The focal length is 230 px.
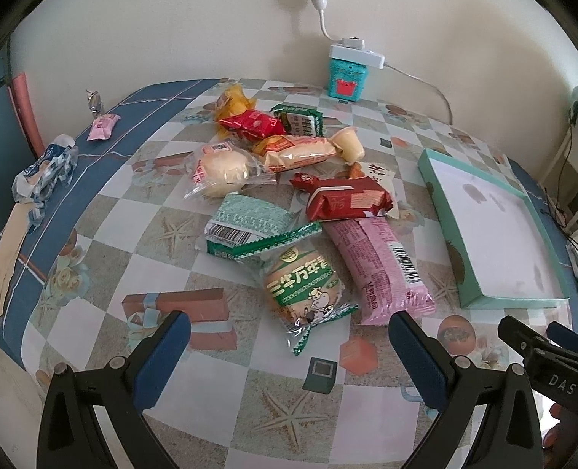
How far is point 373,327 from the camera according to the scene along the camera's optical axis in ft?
0.534

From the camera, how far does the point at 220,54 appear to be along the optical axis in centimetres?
44.6

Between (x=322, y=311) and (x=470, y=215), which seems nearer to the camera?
(x=322, y=311)

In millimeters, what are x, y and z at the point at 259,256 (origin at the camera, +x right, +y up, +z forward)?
(-20, -15, 158)

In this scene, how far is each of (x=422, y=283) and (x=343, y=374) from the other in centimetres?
8.7

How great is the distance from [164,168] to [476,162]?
575 mm

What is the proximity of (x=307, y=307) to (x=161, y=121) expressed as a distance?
1.328 ft

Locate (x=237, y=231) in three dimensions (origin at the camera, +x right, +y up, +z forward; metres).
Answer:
(-0.039, 0.002, 0.175)

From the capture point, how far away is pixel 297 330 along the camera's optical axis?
5.69 inches

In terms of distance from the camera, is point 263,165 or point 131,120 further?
point 131,120

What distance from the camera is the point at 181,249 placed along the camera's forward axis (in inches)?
7.52

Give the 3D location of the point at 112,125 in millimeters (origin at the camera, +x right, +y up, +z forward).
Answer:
(-343, 220, 324)

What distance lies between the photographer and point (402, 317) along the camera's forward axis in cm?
9.3

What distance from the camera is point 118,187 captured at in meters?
0.235

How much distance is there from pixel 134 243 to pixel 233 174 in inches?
4.59

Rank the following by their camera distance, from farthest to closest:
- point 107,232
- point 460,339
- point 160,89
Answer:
point 160,89 → point 107,232 → point 460,339

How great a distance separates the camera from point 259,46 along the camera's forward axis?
1.394 feet

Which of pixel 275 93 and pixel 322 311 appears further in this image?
pixel 275 93

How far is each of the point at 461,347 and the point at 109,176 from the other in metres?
0.455

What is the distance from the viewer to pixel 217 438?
0.340 ft

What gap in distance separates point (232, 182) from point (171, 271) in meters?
0.093

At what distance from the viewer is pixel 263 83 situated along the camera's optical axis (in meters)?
0.466

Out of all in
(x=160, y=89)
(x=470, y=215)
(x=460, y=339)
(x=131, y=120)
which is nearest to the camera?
(x=460, y=339)
